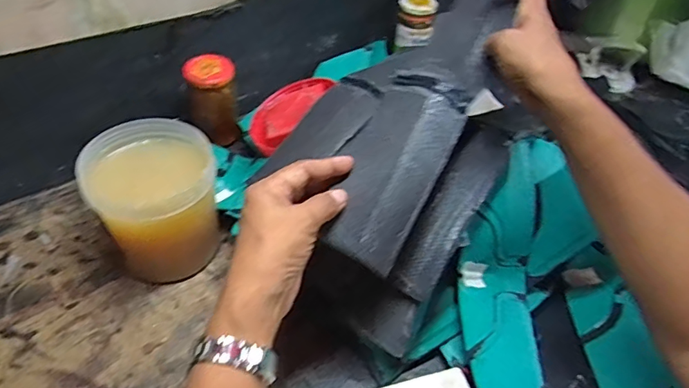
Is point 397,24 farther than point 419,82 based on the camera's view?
Yes

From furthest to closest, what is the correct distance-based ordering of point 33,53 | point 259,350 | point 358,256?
point 33,53 → point 358,256 → point 259,350

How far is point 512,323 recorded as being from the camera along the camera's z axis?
0.49 m

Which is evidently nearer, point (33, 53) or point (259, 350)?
point (259, 350)

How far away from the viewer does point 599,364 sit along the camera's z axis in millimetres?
479

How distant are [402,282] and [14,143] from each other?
19.82 inches

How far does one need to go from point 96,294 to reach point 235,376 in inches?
11.45

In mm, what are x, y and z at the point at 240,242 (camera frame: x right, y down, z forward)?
(-69, 32, 325)

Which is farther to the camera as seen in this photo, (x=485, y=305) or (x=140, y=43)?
(x=140, y=43)

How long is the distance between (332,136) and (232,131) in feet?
0.65

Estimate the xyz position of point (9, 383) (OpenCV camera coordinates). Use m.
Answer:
(-0.298, 0.168, 0.432)

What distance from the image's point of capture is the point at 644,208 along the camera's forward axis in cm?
37.1

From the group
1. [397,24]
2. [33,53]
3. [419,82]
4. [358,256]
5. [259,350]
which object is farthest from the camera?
[397,24]

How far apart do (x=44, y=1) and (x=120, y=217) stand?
27.4 centimetres

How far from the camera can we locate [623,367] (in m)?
0.47

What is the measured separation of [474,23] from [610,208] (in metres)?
0.22

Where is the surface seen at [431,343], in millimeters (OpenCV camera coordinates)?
(85, 146, 474)

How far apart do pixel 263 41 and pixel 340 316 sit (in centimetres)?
44.8

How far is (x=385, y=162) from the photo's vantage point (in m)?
0.42

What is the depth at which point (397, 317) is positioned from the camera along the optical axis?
43.9cm

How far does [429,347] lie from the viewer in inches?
18.60

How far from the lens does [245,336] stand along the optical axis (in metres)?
0.29

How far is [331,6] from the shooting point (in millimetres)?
759
